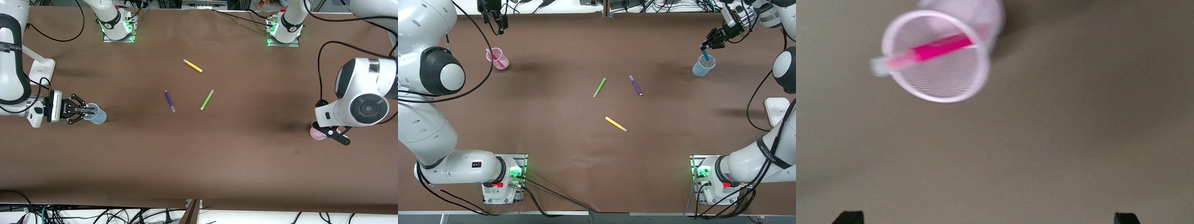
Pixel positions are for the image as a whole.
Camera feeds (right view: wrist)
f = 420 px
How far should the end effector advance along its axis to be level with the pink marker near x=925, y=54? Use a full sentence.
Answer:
Along where the gripper points, the separation between its tips and the pink marker near x=925, y=54 is 21.6 cm.
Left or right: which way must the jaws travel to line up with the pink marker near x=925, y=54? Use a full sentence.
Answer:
Relative to my fingers, the pink marker near x=925, y=54 is on my left.
